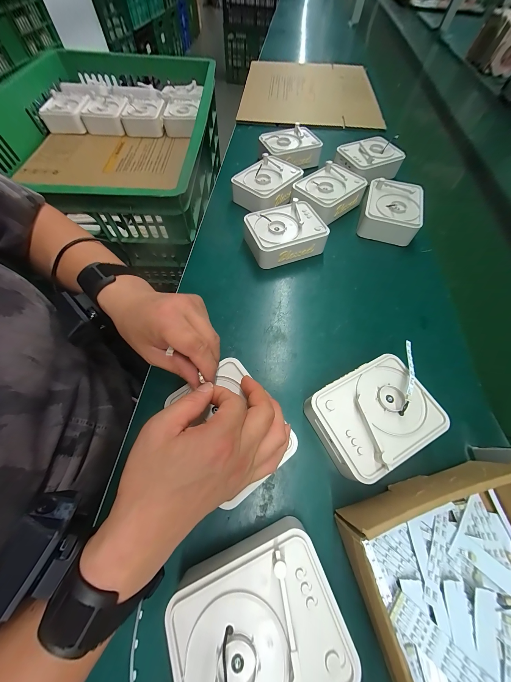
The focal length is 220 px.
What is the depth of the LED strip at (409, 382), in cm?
24.6
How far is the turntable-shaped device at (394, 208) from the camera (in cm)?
41.6
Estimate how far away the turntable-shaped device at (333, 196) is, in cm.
43.3
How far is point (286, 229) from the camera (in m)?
0.361
